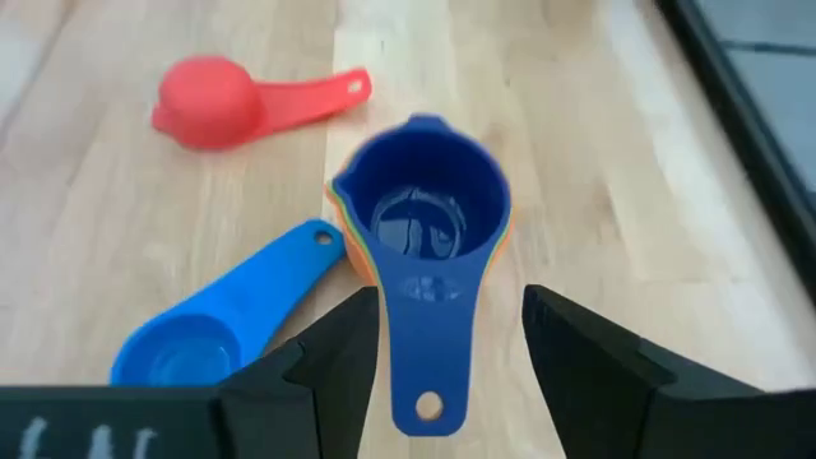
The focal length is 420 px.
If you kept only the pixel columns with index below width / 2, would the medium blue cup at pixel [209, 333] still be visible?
yes

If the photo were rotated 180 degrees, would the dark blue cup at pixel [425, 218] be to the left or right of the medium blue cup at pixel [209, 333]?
left

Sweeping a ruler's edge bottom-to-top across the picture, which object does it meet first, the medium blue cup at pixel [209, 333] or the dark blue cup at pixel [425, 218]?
the medium blue cup

